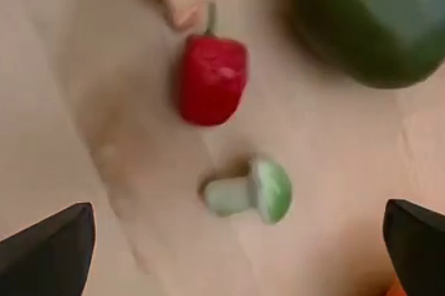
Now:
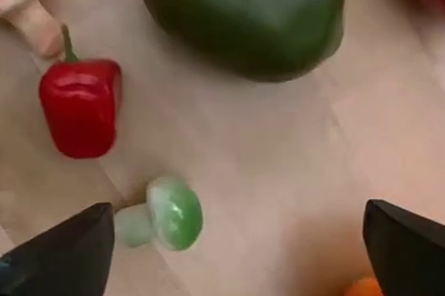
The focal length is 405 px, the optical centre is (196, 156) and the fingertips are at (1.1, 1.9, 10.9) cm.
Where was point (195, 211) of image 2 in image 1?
[287, 190]
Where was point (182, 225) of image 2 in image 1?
[276, 201]
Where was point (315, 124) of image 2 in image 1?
[387, 134]
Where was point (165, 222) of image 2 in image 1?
[267, 194]
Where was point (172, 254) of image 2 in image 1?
[250, 228]
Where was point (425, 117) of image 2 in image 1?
out of view
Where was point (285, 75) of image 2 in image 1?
[397, 82]
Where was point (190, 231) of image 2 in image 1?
[281, 208]
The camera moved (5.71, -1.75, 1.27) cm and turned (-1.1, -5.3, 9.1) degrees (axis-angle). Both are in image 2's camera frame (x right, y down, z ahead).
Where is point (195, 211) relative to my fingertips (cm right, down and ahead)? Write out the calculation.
Match in image 1: (287, 190)
Lens distortion: small
Without the rotation = (287, 190) rotated by (1.1, 5.3, -9.1) degrees = (331, 165)
Shift in x = 331 - 195 = 136 px
Pixels from centre = 331 - 196 = 135 px
Depth = (focal length × move right - pixels from centre × move ahead) / shift = (405 × 5.71 - 135 × 1.27) / 136 = (2312.55 - 171.45) / 136 = 2141.1 / 136 = 15.7 cm
Right of the camera = (x - centre x) × depth / focal length = (195 - 196) × 15.7 / 405 = 0.0 cm
Down from the camera = (y - centre y) × depth / focal length = (211 - 156) × 15.7 / 405 = 2.1 cm
Offset = (right, down, depth) - fingertips = (0.0, 2.1, 15.7) - (1.1, 1.9, 10.9) = (-1.1, 0.2, 4.8) cm
Would the fingertips close on that exact spot? no
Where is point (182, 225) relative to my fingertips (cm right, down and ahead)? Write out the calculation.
Match in image 1: (276, 201)
Lens distortion: small
Without the rotation = (276, 201) rotated by (1.1, 5.3, -9.1) degrees = (321, 178)
Shift in x = 321 - 182 = 139 px
Pixels from centre = 321 - 196 = 125 px
Depth = (focal length × move right - pixels from centre × move ahead) / shift = (405 × 5.71 - 125 × 1.27) / 139 = (2312.55 - 158.75) / 139 = 2153.8 / 139 = 15.5 cm
Right of the camera = (x - centre x) × depth / focal length = (182 - 196) × 15.5 / 405 = -0.5 cm
Down from the camera = (y - centre y) × depth / focal length = (225 - 156) × 15.5 / 405 = 2.6 cm
Offset = (right, down, depth) - fingertips = (-0.5, 2.6, 15.5) - (1.1, 1.9, 10.9) = (-1.6, 0.7, 4.6) cm
Would the fingertips close on that exact spot? no
